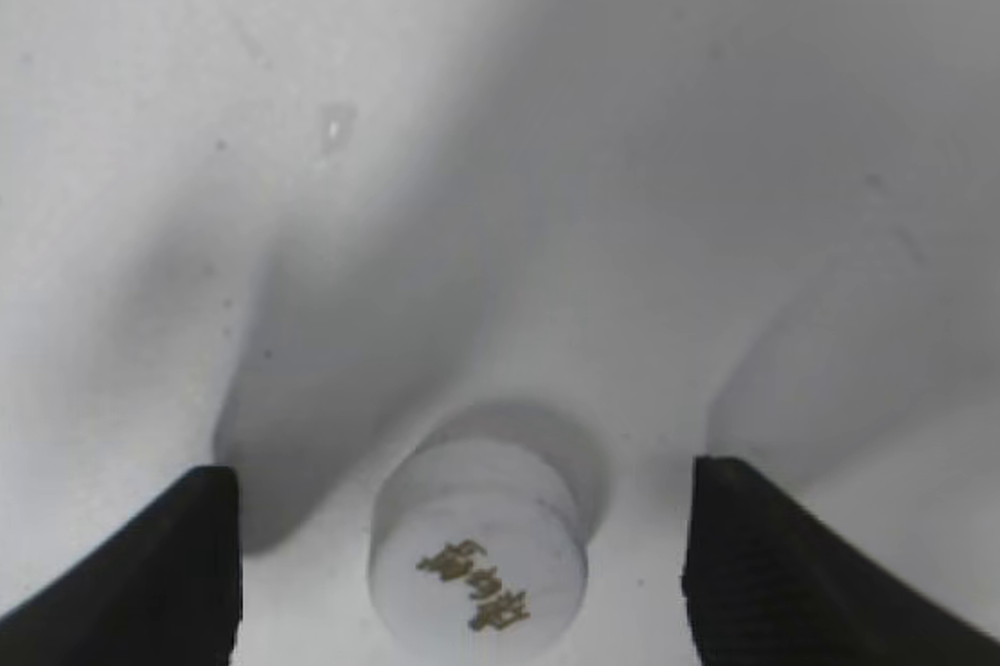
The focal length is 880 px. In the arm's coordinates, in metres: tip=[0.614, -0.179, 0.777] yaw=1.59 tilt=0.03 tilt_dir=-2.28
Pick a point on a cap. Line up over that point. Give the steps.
Cap: at (481, 555)
Spot straight below the gripper: (468, 529)
Gap right in the image ≈ 0.002 m
Gap up in the image ≈ 0.006 m, ignoring height (the point only appears below the landing spot because of the viewpoint)
Image right, in the arm's axes = (cos(yaw), sin(yaw)) = (cos(1.59), sin(1.59)) = (-0.019, 1.000)
Image up, in the arm's axes = (-sin(yaw), cos(yaw)) = (-1.000, -0.019)
Move = gap right × image right + gap up × image up = 0.002 × (-0.019, 1.000) + 0.006 × (-1.000, -0.019) = (-0.006, 0.002) m
New position = tip + move = (0.614, -0.179) + (-0.006, 0.002) = (0.608, -0.177) m
Distance to move = √((-0.006)² + 0.002²) = 0.006 m
Lined up to begin with (within 0.02 m)? 0.006 < 0.02, so yes
